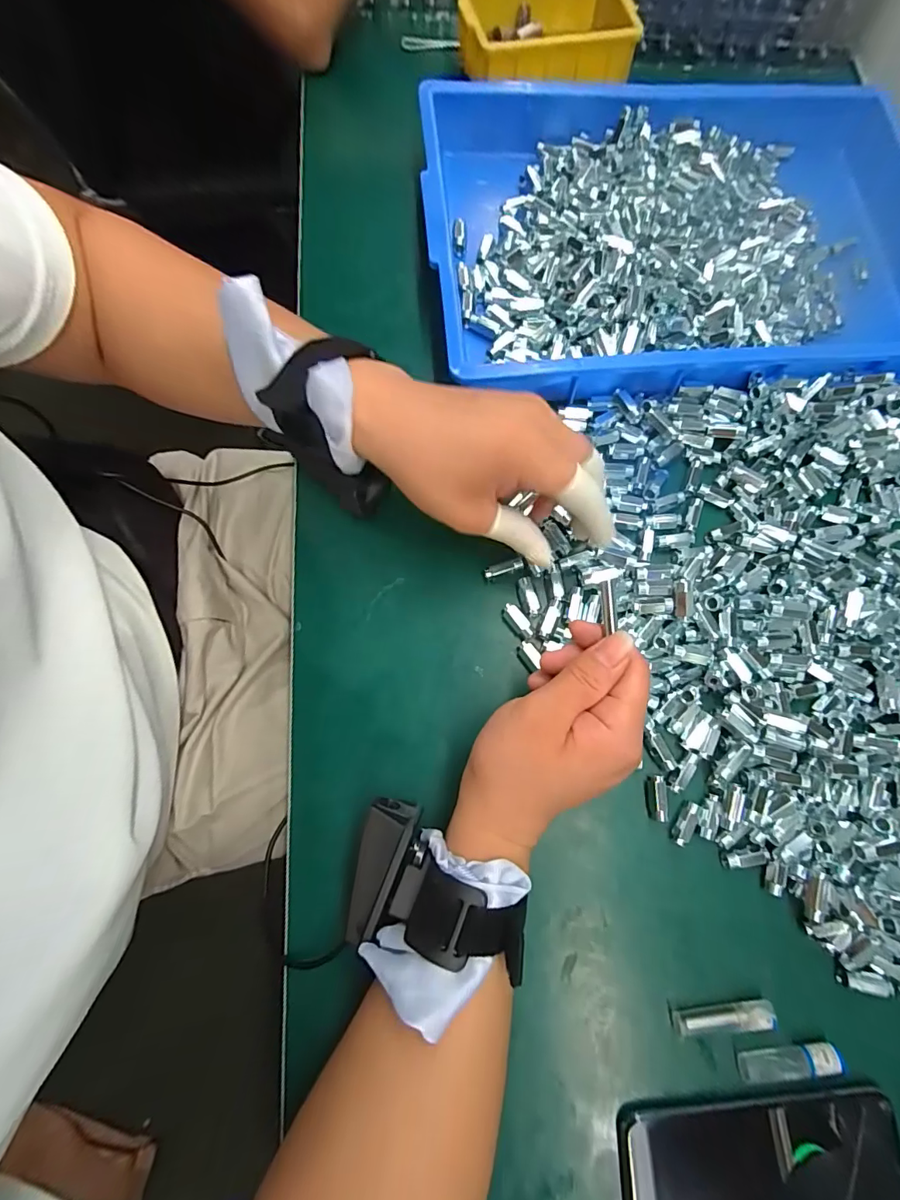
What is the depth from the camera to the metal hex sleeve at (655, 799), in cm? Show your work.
Opposite edges: (657, 775), (660, 823)
Physical size parallel to the image plane ≈ 3.1 cm
Size in the image = √((660 - 657)² + (823 - 775)²) = 48 px
Focal length ≈ 460 px
Distance from the camera = focal length · physical size / size in the image = 460 · 3.1 / 48 = 29.7 cm
